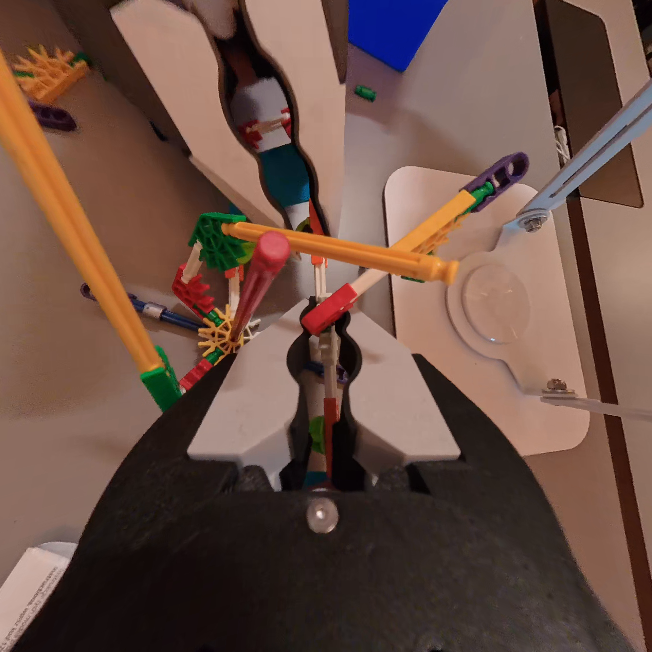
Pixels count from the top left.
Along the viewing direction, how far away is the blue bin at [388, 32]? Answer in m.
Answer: 0.213
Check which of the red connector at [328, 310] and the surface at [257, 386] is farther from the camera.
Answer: red connector at [328, 310]
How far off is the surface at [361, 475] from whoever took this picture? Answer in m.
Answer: 0.147
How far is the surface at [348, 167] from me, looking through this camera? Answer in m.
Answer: 0.210
